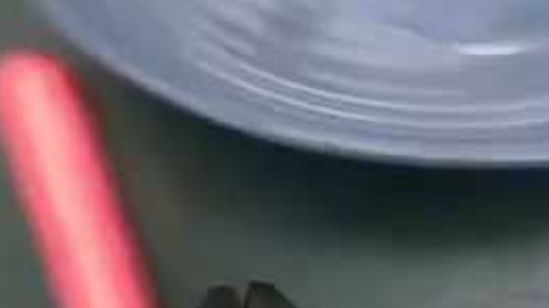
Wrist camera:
**is the camera less than 0.21m away from the surface at [489, 269]
(yes/no)**
Yes

**How far back from the lens is the surface at [321, 76]? Answer in metres. Roughly is fine. Just the number.**
0.16

**Does the surface at [541, 78] lie farther from the camera than the surface at [118, 120]? (yes/no)**
No

